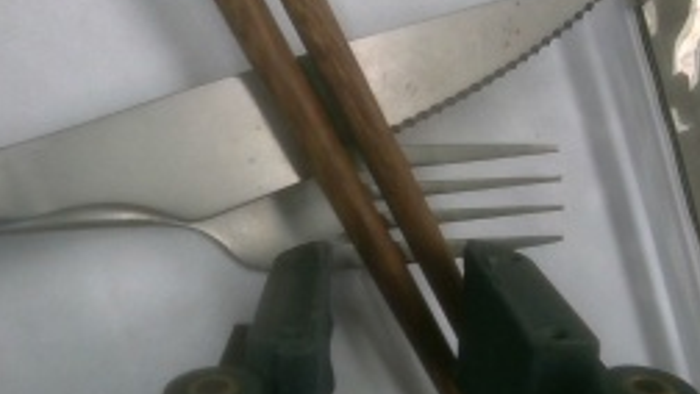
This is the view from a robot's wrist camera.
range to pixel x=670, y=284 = 14.5 cm
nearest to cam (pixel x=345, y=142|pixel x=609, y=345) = pixel x=345, y=142
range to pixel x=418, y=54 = 11.1 cm
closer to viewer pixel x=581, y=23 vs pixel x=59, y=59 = pixel x=59, y=59
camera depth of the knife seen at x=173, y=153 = 9.8 cm
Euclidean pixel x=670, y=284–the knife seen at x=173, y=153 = 12.0 cm
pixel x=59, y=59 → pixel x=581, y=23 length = 11.2 cm
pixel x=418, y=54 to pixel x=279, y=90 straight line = 2.7 cm
